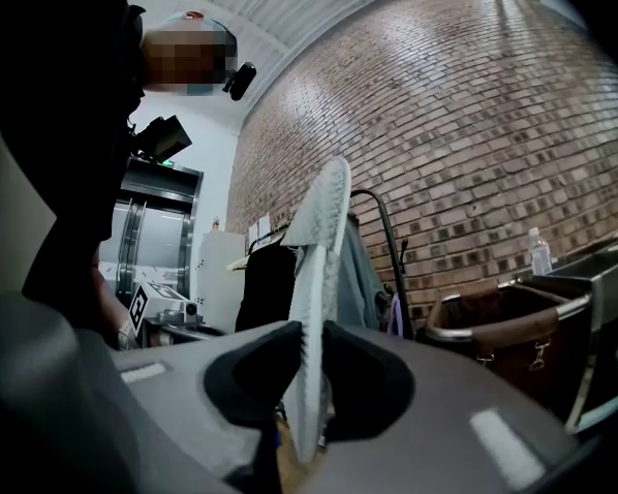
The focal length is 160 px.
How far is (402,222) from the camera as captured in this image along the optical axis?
0.654m

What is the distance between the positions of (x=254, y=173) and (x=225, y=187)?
1.163m

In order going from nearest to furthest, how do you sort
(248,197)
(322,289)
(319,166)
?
1. (322,289)
2. (319,166)
3. (248,197)

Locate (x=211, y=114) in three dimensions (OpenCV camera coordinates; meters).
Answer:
(-2.293, -3.084, 2.636)

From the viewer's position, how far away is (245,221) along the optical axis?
76.16 inches

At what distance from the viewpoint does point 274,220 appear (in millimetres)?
1423

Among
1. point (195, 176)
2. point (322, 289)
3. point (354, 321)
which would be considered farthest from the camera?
point (195, 176)

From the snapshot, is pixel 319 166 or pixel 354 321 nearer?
pixel 354 321

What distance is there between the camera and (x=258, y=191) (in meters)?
1.754

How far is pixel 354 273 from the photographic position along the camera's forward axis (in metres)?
0.373

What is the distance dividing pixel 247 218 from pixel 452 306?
2041 mm

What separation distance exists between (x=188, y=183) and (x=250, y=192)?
4.885 feet

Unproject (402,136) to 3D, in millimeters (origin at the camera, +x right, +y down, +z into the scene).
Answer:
(501, -593, 659)

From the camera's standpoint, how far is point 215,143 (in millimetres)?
2656

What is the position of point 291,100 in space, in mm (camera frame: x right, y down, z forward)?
(-232, -1905, 1588)

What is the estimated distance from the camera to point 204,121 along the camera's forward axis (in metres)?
2.509

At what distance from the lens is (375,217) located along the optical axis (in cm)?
75.6

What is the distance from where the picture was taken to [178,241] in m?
2.111

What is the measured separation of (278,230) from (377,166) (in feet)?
2.270

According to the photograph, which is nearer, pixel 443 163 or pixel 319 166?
pixel 443 163

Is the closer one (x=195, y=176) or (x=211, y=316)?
(x=211, y=316)

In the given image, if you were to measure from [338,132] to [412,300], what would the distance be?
116.5 centimetres

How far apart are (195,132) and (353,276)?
156.35 inches
